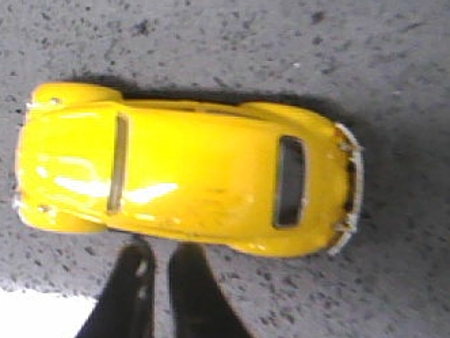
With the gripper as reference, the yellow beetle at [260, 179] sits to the right.
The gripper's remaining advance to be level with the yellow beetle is 7.4 cm.
